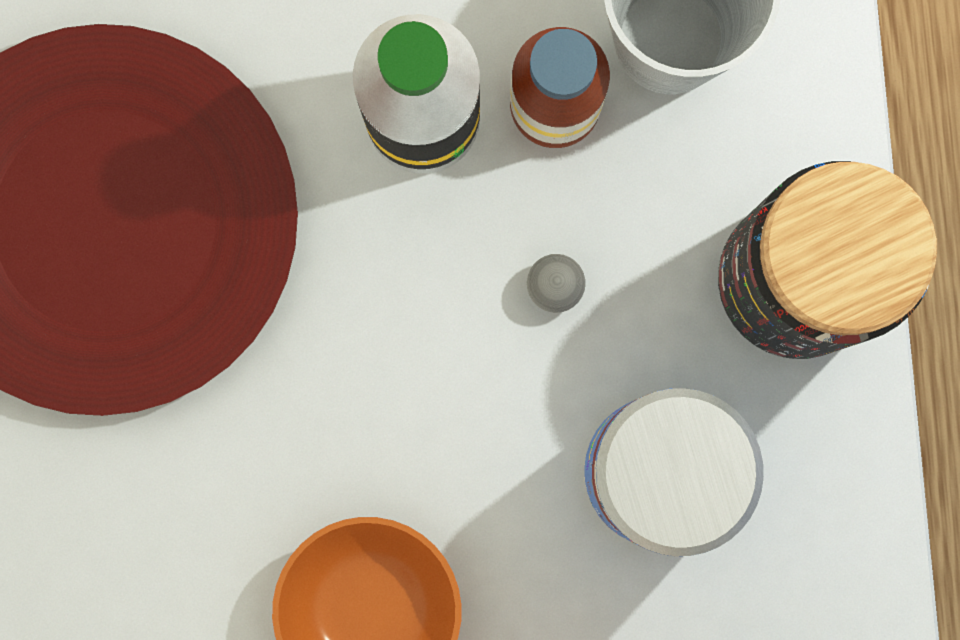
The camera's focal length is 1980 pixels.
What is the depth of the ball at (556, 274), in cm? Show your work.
Physical size ~ 2.8 cm
Edges: (556, 254), (556, 312)
Size in the image = 312 - 254 = 58 px
Depth = focal length * physical size / size in the image = 1980 * 2.8 / 58 = 95.6 cm
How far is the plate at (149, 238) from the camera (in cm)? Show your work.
Physical size ~ 18.7 cm
Edges: (149, 30), (149, 408)
Size in the image = 408 - 30 = 378 px
Depth = focal length * physical size / size in the image = 1980 * 18.7 / 378 = 98.0 cm
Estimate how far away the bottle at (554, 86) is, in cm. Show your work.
Physical size ~ 4.4 cm
Edges: (511, 79), (605, 95)
Size in the image = sqrt((605 - 511)**2 + (95 - 79)**2) = 95 px
Depth = focal length * physical size / size in the image = 1980 * 4.4 / 95 = 91.7 cm
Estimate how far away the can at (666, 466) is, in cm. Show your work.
Physical size ~ 8.1 cm
Edges: (596, 431), (754, 509)
Size in the image = sqrt((754 - 596)**2 + (509 - 431)**2) = 176 px
Depth = focal length * physical size / size in the image = 1980 * 8.1 / 176 = 91.1 cm
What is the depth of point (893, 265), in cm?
84.1
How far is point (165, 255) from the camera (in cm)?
98.4
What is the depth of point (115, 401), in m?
0.969
